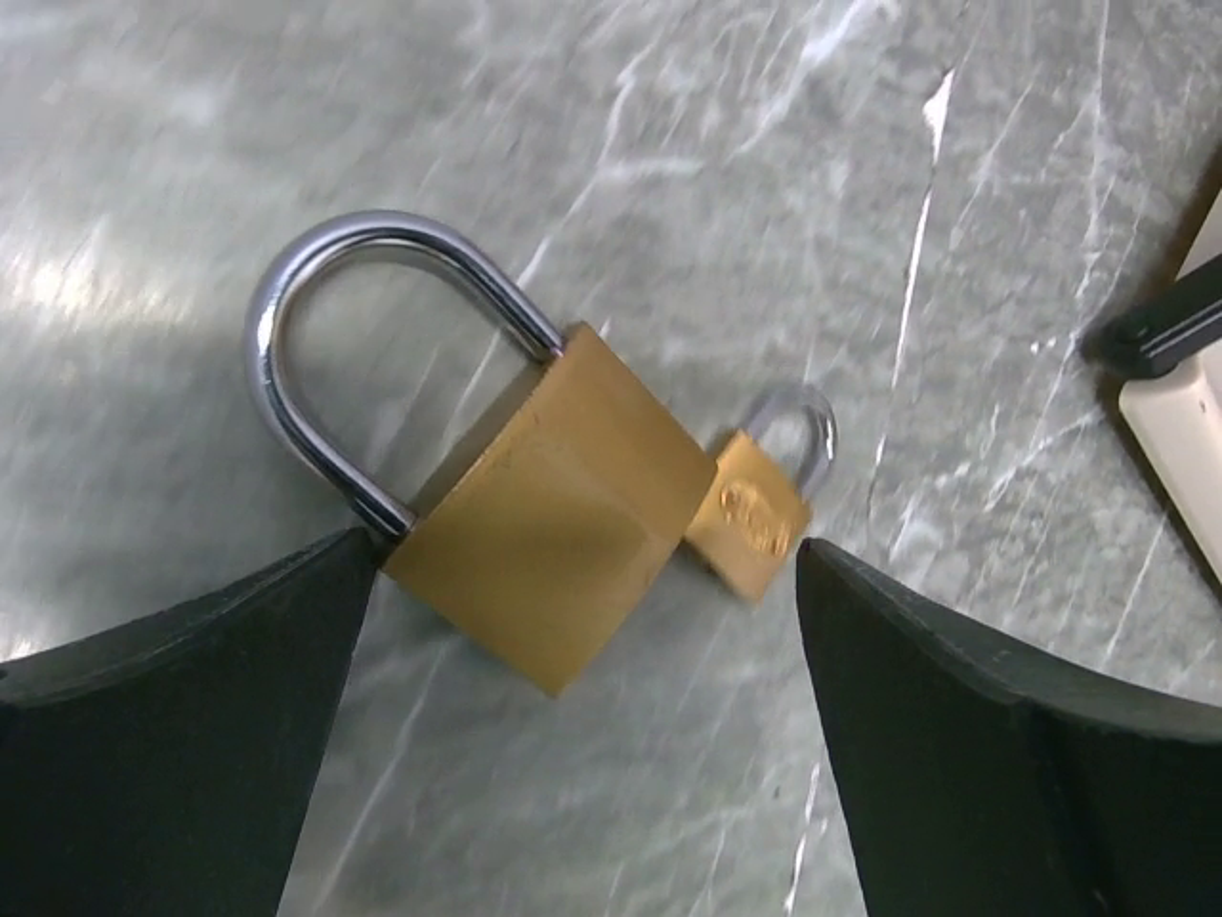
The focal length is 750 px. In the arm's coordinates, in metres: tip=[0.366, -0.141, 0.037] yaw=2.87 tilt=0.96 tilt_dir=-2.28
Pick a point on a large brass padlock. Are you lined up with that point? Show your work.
Large brass padlock: pixel (545, 528)
Where the gripper would land, going straight down: (564, 547)
Offset right in the picture ≈ -0.004 m
Offset up in the picture ≈ 0.004 m
Picture right, in the arm's axes = (cos(yaw), sin(yaw)) = (cos(2.87), sin(2.87)) = (-0.963, 0.268)
Picture up, in the arm's axes = (-sin(yaw), cos(yaw)) = (-0.268, -0.963)
Move = offset right × picture right + offset up × picture up = -0.004 × (-0.963, 0.268) + 0.004 × (-0.268, -0.963) = (0.003, -0.005) m
New position = tip + move = (0.366, -0.141) + (0.003, -0.005) = (0.369, -0.146) m
Distance to move = √(0.003² + (-0.005)²) = 0.006 m
Lined up (within 0.02 m)? 0.006 < 0.02, so yes
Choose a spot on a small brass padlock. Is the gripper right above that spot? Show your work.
Small brass padlock: pixel (762, 499)
Where the gripper would land, going straight down: (564, 547)
Offset right in the picture ≈ 0.061 m
Offset up in the picture ≈ 0.007 m
Picture right, in the arm's axes = (cos(yaw), sin(yaw)) = (cos(2.87), sin(2.87)) = (-0.963, 0.268)
Picture up, in the arm's axes = (-sin(yaw), cos(yaw)) = (-0.268, -0.963)
Move = offset right × picture right + offset up × picture up = 0.061 × (-0.963, 0.268) + 0.007 × (-0.268, -0.963) = (-0.061, 0.010) m
New position = tip + move = (0.366, -0.141) + (-0.061, 0.010) = (0.305, -0.131) m
Distance to move = √((-0.061)² + 0.010²) = 0.062 m
Lined up (within 0.02 m)? 0.062 ≥ 0.02, so no
